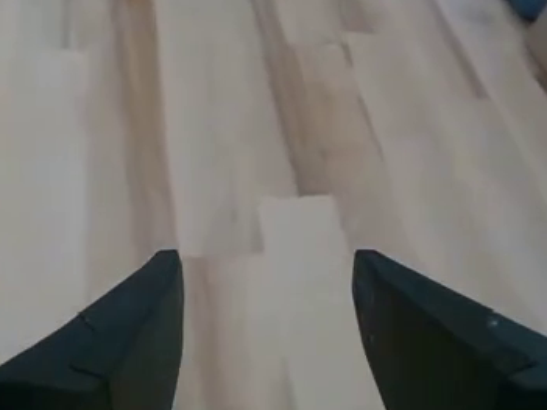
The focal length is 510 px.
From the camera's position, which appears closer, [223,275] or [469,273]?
[223,275]

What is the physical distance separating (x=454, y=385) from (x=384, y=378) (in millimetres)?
23

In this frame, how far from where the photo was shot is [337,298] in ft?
0.832

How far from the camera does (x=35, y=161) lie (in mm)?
260

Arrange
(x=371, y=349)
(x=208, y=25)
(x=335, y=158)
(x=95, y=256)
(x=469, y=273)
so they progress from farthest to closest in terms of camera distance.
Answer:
(x=208, y=25), (x=335, y=158), (x=469, y=273), (x=95, y=256), (x=371, y=349)

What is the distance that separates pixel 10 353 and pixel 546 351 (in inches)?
8.20

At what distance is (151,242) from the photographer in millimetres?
249

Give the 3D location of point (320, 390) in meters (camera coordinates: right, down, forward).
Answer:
(0.020, 0.081, 0.228)

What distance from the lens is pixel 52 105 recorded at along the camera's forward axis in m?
0.281

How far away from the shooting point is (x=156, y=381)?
0.267ft

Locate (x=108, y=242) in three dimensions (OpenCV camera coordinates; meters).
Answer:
(-0.082, 0.018, 0.244)

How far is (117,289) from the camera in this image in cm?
8.2

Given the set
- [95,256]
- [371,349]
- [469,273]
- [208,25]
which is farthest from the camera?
[208,25]

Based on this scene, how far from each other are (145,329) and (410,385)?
0.145 ft

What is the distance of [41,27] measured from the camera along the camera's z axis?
31.3cm

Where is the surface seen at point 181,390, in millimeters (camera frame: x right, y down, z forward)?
(-40, 79, 216)

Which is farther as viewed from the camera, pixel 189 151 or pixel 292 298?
pixel 189 151

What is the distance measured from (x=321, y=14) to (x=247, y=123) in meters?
0.124

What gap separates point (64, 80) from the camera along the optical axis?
0.293 metres

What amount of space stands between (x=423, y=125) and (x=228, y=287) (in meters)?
0.169

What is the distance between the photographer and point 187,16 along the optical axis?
0.343 m

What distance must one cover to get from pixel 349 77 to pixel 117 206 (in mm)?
178

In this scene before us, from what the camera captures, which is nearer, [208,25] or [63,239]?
[63,239]
